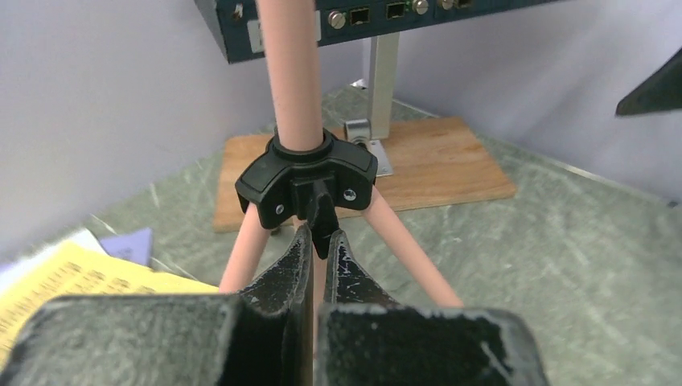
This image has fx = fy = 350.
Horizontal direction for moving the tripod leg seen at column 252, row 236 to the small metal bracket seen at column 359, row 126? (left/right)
right
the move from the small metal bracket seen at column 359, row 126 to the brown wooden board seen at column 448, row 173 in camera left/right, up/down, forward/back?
right: 14.0cm / down: 6.8cm / forward: 2.2cm
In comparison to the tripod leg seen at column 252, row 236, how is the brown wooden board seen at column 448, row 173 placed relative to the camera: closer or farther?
farther
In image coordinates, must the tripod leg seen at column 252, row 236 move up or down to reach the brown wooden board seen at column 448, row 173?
up
